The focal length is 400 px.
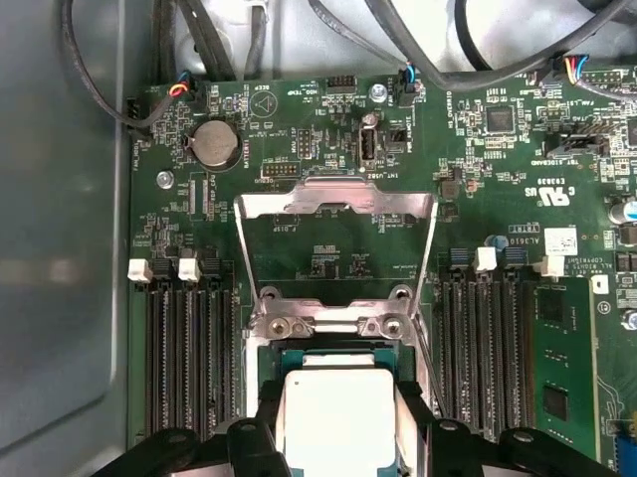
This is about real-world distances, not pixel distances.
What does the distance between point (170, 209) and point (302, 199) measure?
0.06 m

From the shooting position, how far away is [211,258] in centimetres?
16.2

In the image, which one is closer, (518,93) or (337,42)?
(518,93)

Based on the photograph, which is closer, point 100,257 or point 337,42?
point 100,257

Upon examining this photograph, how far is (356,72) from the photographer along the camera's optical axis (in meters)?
0.19

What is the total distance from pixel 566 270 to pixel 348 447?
0.375 feet

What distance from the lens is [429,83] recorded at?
17.1 centimetres

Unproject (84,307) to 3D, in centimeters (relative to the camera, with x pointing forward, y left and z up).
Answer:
(14.7, 8.7, -2.4)

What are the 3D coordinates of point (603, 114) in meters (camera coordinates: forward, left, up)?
(0.165, -0.122, 0.054)

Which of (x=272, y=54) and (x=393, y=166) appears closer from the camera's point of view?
(x=393, y=166)

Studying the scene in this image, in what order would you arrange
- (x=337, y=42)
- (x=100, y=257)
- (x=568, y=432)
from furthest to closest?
1. (x=337, y=42)
2. (x=100, y=257)
3. (x=568, y=432)

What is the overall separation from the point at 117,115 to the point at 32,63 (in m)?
0.03

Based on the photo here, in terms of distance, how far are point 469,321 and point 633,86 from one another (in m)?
0.12

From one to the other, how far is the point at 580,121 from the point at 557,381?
0.11 metres

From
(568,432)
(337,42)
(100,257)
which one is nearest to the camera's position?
(568,432)

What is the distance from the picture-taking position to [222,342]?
167 millimetres

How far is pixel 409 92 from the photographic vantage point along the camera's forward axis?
16.0cm

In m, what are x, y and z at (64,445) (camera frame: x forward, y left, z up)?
(0.134, 0.086, -0.070)

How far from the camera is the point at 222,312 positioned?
16.7 cm

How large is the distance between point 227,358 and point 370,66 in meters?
0.15

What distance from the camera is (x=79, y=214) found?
145 mm

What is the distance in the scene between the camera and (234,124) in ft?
0.57

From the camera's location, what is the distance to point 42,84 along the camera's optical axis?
12.8cm
